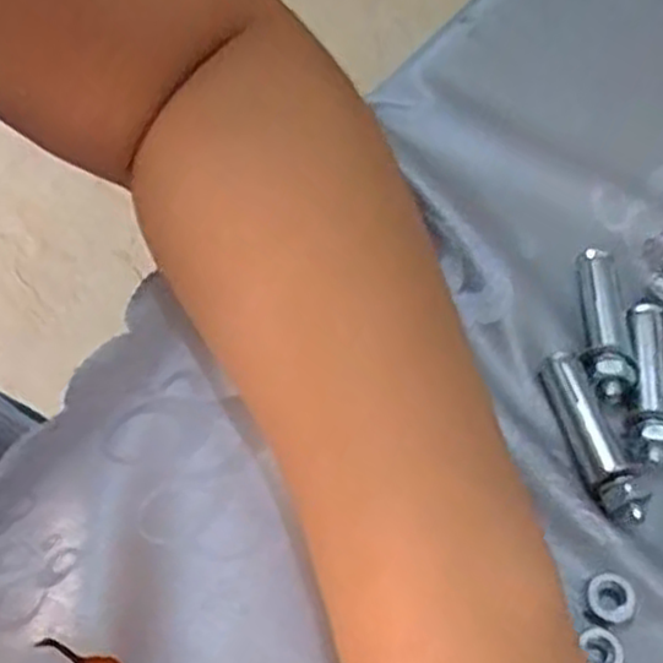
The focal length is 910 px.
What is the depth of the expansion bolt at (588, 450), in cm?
26.8
